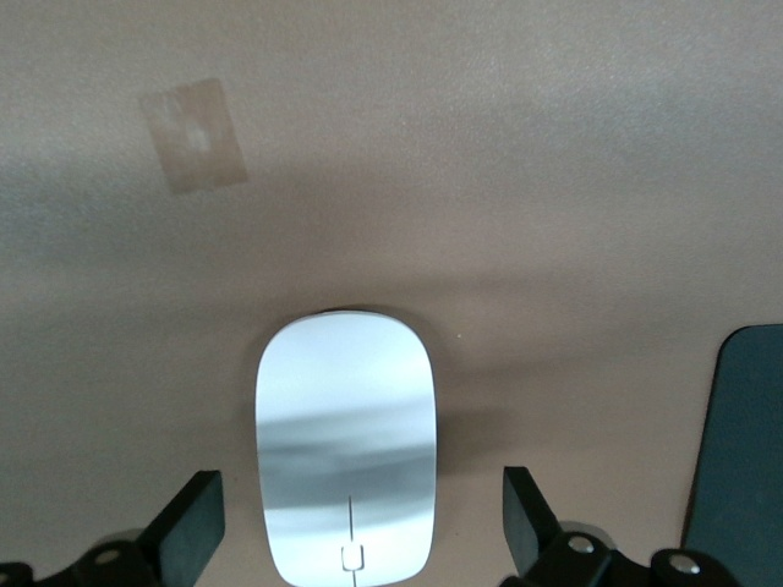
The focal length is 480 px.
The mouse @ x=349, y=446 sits 0.6 inches from the gripper's fingertips.
